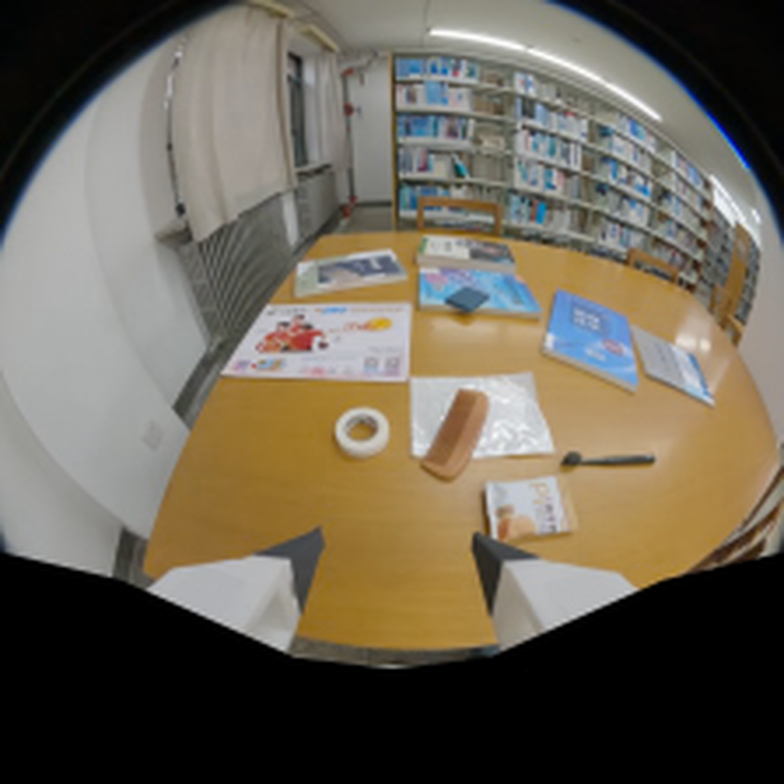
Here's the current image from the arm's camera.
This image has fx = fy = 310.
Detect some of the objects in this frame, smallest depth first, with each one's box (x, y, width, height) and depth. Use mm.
1. white tape roll: [336, 410, 52, 48], 369 mm
2. brown wooden comb: [420, 388, 70, 92], 380 mm
3. clear plastic bag: [410, 374, 143, 84], 388 mm
4. blue book: [542, 290, 95, 102], 520 mm
5. white printed poster: [224, 304, 189, 78], 533 mm
6. blue book: [420, 266, 122, 52], 620 mm
7. magazine: [294, 248, 112, 50], 690 mm
8. wooden chair: [416, 196, 88, 38], 1095 mm

